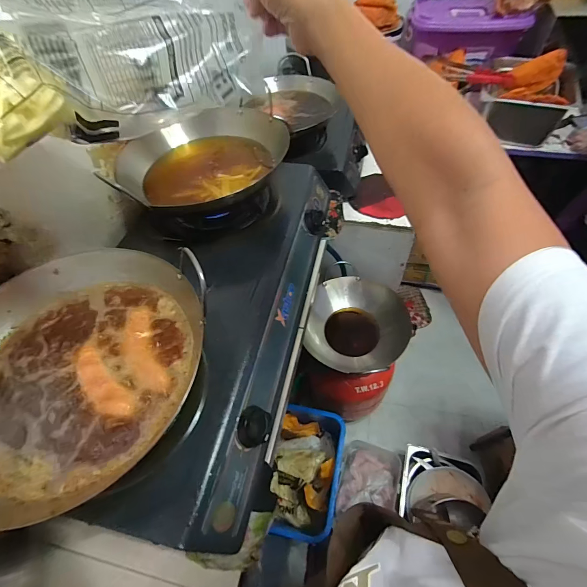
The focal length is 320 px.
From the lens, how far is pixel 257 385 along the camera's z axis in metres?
0.473

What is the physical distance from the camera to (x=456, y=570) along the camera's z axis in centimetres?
21.0

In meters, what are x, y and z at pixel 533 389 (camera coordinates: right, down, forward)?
(0.130, 0.052, 0.168)

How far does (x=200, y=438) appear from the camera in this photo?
421 millimetres

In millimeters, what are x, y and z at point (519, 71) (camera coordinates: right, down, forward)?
(714, -696, 997)

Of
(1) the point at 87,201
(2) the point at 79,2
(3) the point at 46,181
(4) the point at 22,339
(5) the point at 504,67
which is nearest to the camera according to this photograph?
(2) the point at 79,2

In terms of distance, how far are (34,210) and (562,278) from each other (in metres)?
0.649

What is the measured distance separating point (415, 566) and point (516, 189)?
28.1 centimetres

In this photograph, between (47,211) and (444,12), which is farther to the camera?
(444,12)

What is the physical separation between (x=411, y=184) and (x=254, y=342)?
1.097ft

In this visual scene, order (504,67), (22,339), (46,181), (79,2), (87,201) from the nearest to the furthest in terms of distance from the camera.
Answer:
(79,2) < (22,339) < (46,181) < (87,201) < (504,67)

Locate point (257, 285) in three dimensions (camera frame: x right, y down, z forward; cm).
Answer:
(-6.2, -1.3, 56.2)

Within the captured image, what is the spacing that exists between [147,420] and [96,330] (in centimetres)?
15.5

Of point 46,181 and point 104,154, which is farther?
point 104,154

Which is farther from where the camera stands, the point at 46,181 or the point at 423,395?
the point at 423,395

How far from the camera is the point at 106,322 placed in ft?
1.457

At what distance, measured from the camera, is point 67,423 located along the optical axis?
1.211ft

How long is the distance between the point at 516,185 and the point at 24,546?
640 mm

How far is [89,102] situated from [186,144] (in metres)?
0.350

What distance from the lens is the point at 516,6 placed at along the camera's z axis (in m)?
0.967

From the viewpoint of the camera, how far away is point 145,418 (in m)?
0.363

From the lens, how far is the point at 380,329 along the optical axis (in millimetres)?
966

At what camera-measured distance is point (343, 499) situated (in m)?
1.079
